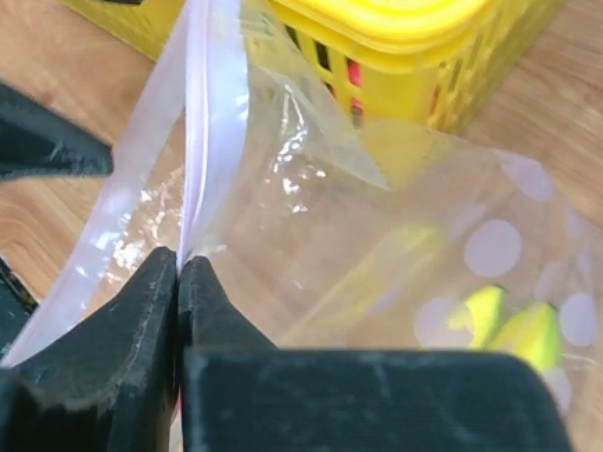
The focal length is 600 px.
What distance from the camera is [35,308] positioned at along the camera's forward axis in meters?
0.412

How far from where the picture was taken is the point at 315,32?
0.660 ft

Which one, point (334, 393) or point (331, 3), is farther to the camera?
point (331, 3)

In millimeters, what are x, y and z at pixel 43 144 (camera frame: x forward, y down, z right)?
(172, -25, -79)

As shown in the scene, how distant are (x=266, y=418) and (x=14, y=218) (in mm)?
468

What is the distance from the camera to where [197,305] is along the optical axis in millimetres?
106

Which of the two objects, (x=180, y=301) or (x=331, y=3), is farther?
(x=331, y=3)

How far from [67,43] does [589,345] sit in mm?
452

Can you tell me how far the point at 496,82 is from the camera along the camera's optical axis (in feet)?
1.330

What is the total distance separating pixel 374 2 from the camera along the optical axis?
0.571 ft

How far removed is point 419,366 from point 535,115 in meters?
0.418

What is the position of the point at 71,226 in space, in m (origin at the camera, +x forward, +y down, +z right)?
(0.434, 0.001, -0.176)

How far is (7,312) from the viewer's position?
412 mm

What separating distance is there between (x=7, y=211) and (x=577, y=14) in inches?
17.61

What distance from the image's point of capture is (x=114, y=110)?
46.7 centimetres

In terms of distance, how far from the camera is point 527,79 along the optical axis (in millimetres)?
428

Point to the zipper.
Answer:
[210, 97]

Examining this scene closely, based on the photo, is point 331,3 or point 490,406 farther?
point 331,3
